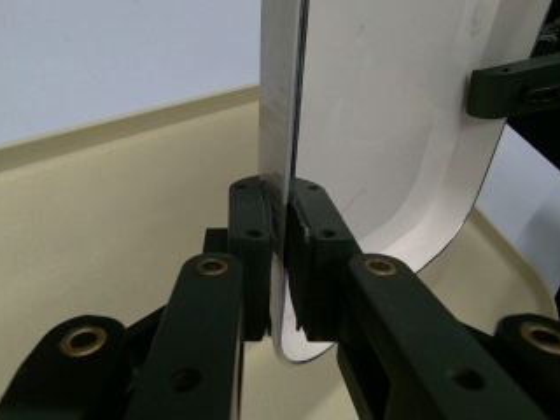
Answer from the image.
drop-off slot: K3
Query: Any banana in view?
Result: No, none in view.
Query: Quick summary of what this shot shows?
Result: A black gripper is pinching the edge of a white, round-cornered tray-like object above a beige surface with a raised rim, and another dark gripper-like part touches its right side.
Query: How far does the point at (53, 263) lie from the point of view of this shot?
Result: about 15.9 centimetres
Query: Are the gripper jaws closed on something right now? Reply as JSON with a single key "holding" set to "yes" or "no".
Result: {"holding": "yes"}
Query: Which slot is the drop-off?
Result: Slot K3
